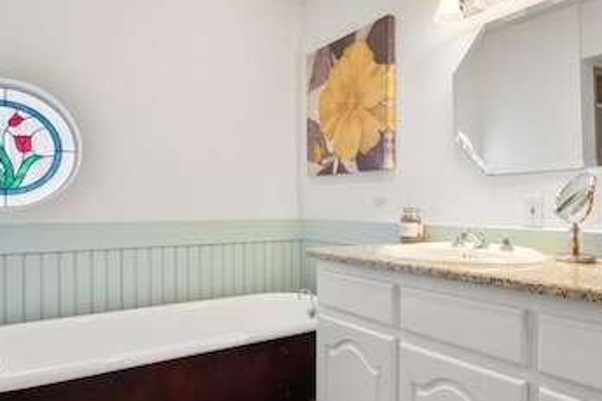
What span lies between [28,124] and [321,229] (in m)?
1.56

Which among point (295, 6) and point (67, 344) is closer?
point (67, 344)

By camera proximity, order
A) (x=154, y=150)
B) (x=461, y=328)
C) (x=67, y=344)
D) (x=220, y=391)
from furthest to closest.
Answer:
1. (x=154, y=150)
2. (x=67, y=344)
3. (x=220, y=391)
4. (x=461, y=328)

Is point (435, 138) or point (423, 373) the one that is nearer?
point (423, 373)

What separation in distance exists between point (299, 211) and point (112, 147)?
44.8 inches

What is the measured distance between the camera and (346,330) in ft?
5.31

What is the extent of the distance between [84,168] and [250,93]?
1.00m

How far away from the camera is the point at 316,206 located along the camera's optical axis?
2.89 m

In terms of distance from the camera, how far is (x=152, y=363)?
5.66 ft

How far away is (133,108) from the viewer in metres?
2.56

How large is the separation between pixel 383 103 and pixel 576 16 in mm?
982

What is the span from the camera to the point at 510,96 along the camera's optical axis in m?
1.74

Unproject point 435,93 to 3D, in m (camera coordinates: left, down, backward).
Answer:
(-0.63, -0.49, -2.07)

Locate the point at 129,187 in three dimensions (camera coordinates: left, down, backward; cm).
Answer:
(86, -6, -255)

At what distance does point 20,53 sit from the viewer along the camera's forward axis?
2.32m

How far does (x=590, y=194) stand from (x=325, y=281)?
3.16 feet

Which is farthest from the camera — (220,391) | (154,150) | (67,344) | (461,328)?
(154,150)

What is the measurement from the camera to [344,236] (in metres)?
2.60

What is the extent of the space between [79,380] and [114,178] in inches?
45.3

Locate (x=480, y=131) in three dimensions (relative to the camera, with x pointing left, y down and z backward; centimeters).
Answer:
(-75, -28, -185)

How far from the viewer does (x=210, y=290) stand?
274 cm

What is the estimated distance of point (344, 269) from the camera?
1637 mm
